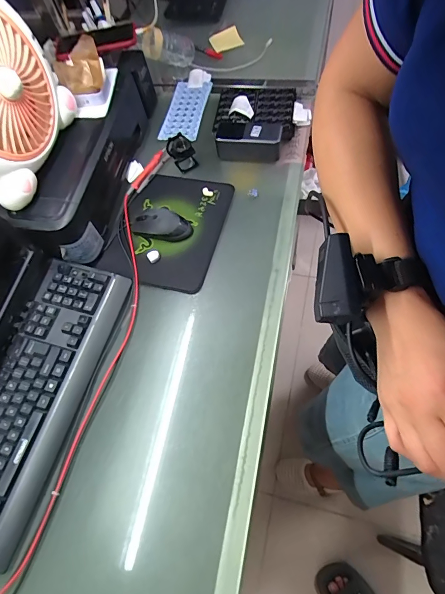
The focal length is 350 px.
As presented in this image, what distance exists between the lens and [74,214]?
0.567m

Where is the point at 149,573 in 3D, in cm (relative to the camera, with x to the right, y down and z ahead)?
(-9.4, 35.6, 45.2)

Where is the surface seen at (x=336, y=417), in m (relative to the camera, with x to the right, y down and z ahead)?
(0.202, 0.215, 0.625)

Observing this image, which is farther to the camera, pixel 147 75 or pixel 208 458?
pixel 147 75

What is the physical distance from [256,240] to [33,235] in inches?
14.70

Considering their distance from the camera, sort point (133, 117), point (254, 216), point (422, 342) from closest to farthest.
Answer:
point (422, 342)
point (254, 216)
point (133, 117)

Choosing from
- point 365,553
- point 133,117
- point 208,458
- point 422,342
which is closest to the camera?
point 422,342

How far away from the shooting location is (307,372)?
1221 millimetres

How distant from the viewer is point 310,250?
1.465 m

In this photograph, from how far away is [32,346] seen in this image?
55.2 cm

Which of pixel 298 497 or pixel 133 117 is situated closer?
pixel 133 117

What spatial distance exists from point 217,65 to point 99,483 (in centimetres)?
95.1

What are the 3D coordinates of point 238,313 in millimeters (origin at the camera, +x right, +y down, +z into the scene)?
(27, 28, 586)

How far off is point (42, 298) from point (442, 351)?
1.869 ft

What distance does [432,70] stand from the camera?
0.787ft

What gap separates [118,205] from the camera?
2.280ft

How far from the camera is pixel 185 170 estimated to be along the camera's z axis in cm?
73.3

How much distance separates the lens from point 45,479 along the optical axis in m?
0.490

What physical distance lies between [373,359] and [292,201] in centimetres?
38.1

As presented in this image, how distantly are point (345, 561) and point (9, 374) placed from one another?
3.345 feet

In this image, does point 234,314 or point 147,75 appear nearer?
point 234,314

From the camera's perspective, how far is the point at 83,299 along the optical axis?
586 mm

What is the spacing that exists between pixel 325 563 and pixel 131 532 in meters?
0.813
